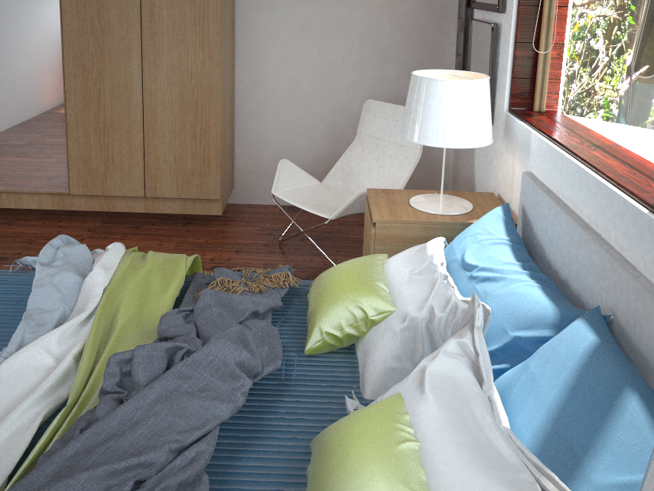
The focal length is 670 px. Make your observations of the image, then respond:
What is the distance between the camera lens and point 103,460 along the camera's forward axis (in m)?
1.55

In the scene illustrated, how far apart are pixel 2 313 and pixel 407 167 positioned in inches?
83.0

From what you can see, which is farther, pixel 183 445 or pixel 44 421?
pixel 44 421

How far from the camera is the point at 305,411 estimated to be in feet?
6.49

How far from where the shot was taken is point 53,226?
3995 millimetres

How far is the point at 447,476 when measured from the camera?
4.70ft

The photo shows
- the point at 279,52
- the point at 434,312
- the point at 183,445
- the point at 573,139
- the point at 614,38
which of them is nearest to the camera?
the point at 183,445

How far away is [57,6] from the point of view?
346cm

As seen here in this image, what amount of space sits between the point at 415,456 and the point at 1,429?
1.03 metres

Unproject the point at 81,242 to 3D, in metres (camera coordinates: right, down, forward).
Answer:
(-1.39, -0.02, 3.80)

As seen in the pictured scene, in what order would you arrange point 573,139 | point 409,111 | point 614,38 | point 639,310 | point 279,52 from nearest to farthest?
point 639,310 < point 614,38 < point 573,139 < point 409,111 < point 279,52

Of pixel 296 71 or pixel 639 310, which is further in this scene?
pixel 296 71

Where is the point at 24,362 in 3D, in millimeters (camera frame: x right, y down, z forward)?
(-872, 330, 2003)

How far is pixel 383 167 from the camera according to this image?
379 centimetres

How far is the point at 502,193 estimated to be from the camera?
3.16m

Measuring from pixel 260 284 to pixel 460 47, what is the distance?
2.18m

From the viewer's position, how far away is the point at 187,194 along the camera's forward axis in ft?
12.7

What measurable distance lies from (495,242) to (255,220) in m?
2.05

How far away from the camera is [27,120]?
370 cm

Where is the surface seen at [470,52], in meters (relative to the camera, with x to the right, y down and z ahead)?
(0.80, -1.06, 3.61)

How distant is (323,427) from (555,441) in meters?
0.60

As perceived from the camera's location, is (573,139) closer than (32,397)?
No

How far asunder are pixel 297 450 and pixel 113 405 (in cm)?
47
